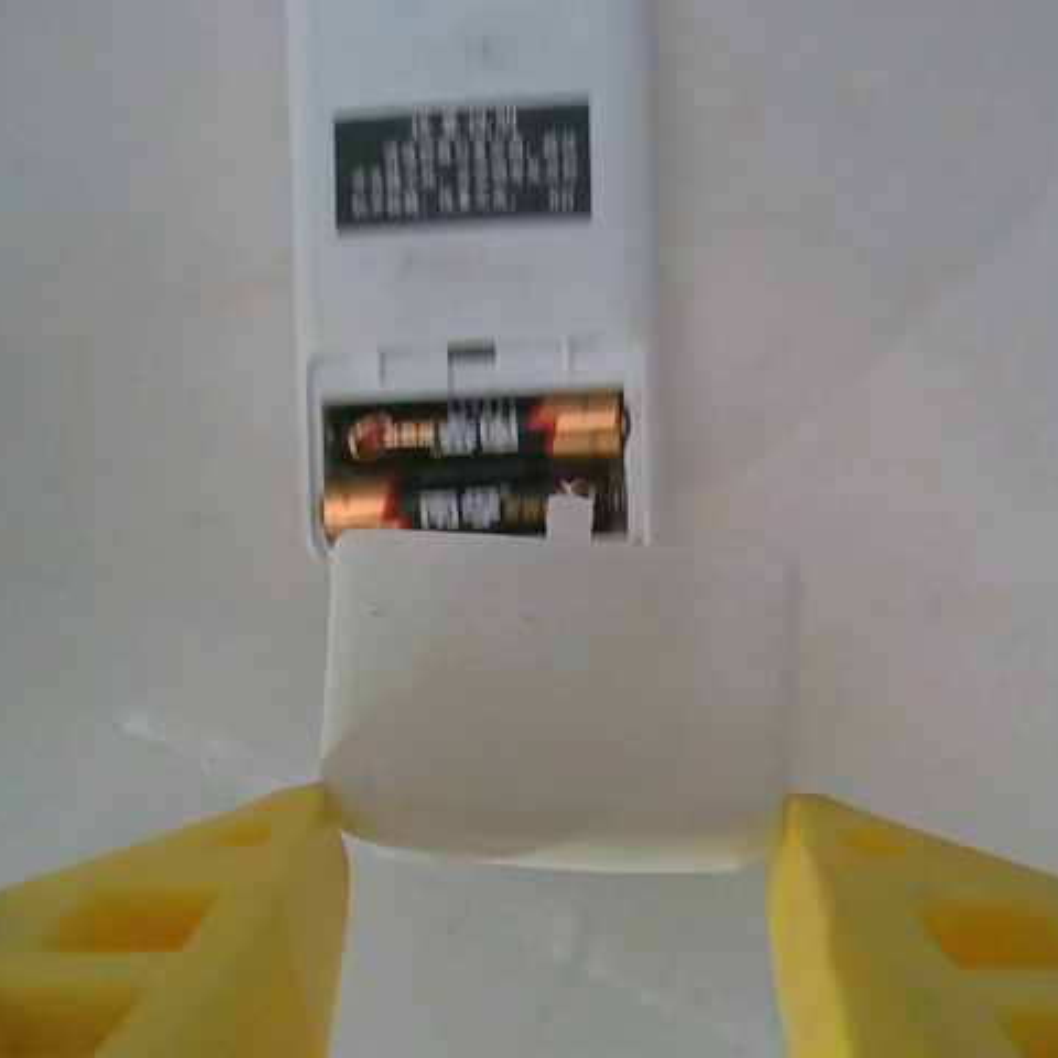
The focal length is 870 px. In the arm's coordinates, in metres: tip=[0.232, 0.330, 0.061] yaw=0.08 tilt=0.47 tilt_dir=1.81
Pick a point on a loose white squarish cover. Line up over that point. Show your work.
Loose white squarish cover: pixel (558, 684)
Spot straight below the gripper: (561, 838)
Error right in the picture ≈ -0.001 m
Error up in the picture ≈ 0.018 m
Picture right, in the arm's axes = (cos(yaw), sin(yaw)) = (cos(0.08), sin(0.08)) = (0.997, 0.080)
Picture up, in the arm's axes = (-sin(yaw), cos(yaw)) = (-0.080, 0.997)
Move = error right · picture right + error up · picture up = -0.001 · (0.997, 0.080) + 0.018 · (-0.080, 0.997) = (-0.002, 0.018) m
Target = tip + move = (0.232, 0.330) + (-0.002, 0.018) = (0.230, 0.348) m
Distance to move = √((-0.002)² + 0.018²) = 0.018 m
Lined up to begin with (within 0.02 m)? 0.018 < 0.02, so yes
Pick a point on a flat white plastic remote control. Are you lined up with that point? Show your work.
Flat white plastic remote control: pixel (472, 276)
Spot straight below the gripper: (561, 838)
Error right in the picture ≈ -0.015 m
Error up in the picture ≈ 0.069 m
Picture right, in the arm's axes = (cos(yaw), sin(yaw)) = (cos(0.08), sin(0.08)) = (0.997, 0.080)
Picture up, in the arm's axes = (-sin(yaw), cos(yaw)) = (-0.080, 0.997)
Move = error right · picture right + error up · picture up = -0.015 · (0.997, 0.080) + 0.069 · (-0.080, 0.997) = (-0.020, 0.068) m
Target = tip + move = (0.232, 0.330) + (-0.020, 0.068) = (0.212, 0.398) m
Distance to move = √((-0.020)² + 0.068²) = 0.071 m
Lined up (within 0.02 m)? 0.071 ≥ 0.02, so no
